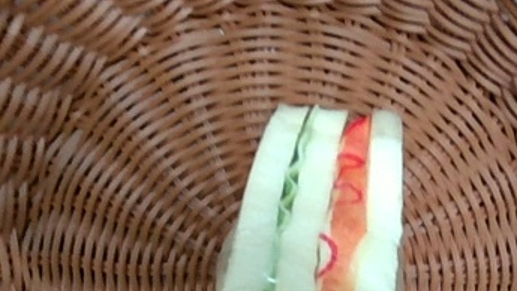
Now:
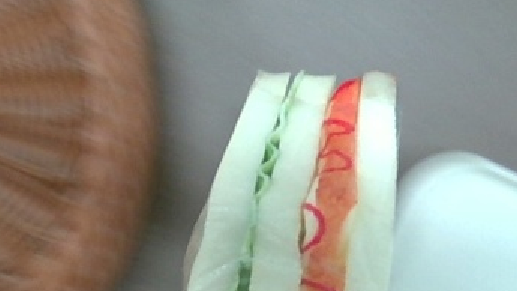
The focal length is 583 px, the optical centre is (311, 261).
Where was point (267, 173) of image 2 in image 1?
moved
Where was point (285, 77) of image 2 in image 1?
moved
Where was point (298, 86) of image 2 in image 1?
moved
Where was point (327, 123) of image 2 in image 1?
moved
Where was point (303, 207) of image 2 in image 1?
moved
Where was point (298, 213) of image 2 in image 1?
moved
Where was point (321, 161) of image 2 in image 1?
moved
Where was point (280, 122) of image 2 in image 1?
moved
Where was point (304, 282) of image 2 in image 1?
moved
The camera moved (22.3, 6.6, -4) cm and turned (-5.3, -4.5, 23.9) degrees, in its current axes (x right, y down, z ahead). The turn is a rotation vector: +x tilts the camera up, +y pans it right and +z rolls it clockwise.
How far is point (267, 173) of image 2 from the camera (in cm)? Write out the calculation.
Same point in image 1: it moved, so can't triangulate
Estimated depth ≈ 15.7 cm
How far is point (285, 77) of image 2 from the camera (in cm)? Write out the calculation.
Same point in image 1: it moved, so can't triangulate
Estimated depth ≈ 18.4 cm
